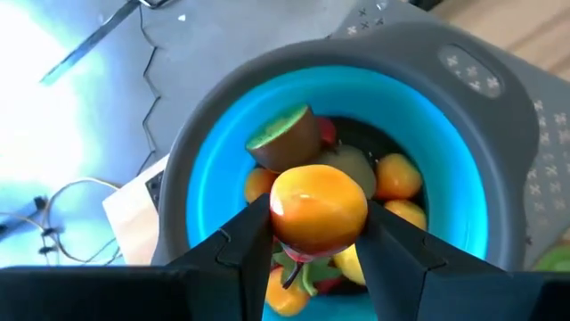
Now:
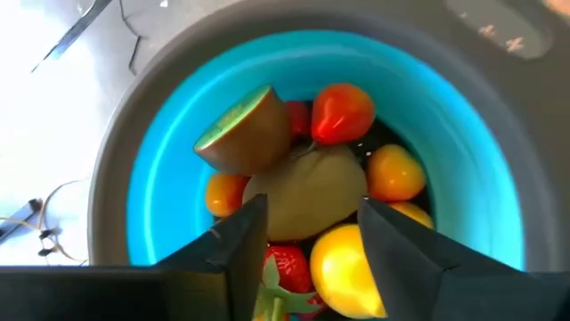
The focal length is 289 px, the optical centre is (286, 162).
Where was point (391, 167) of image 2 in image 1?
[395, 171]
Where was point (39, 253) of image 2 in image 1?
[39, 251]
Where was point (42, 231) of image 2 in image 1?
[44, 229]
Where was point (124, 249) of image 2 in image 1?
[183, 224]
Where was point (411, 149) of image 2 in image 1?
[410, 157]
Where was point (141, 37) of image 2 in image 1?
[157, 47]
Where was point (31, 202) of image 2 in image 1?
[36, 200]
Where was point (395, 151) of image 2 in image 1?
[398, 159]
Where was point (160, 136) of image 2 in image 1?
[216, 138]
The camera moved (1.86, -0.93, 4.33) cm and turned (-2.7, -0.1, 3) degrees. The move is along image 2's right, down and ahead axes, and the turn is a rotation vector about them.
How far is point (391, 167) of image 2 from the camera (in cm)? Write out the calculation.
In image 1: (395, 171)
Lens distortion: small
With the camera's turn undone = (395, 171) rotated by (2.7, 0.1, -3) degrees = (396, 152)
Parallax in y = 152 - 167 = -15 px
Pixels from centre = 152 - 162 = -10 px
Depth = (focal length * move down - pixels from centre * move ahead) / parallax = (289 * (-0.93) - (-10) * 4.33) / (-15) = (-268.77 - (-43.3)) / (-15) = -225.47 / (-15) = 15.0 cm
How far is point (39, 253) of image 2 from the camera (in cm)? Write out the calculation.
In image 1: (39, 251)
Lens distortion: small
With the camera's turn undone = (39, 251) rotated by (2.7, 0.1, -3) degrees = (48, 249)
Parallax in x = 48 - 39 = 9 px, too small to triangulate
Depth by eye ~ 166.9 cm
